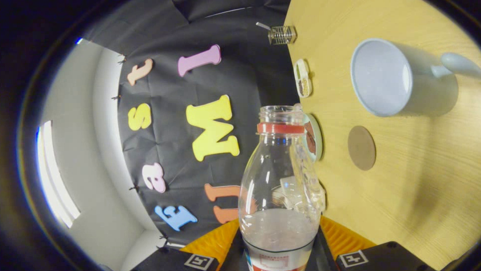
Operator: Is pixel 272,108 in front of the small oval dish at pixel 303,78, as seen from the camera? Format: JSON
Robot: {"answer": true}
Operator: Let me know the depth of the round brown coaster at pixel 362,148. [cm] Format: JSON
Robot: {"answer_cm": 25.7}
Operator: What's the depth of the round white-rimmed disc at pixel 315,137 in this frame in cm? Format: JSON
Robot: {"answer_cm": 50.3}
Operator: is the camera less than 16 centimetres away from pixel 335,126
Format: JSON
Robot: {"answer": false}
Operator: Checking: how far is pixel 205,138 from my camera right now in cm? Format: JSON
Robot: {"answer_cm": 90.4}
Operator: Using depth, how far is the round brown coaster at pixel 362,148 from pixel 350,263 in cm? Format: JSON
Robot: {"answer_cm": 29.0}
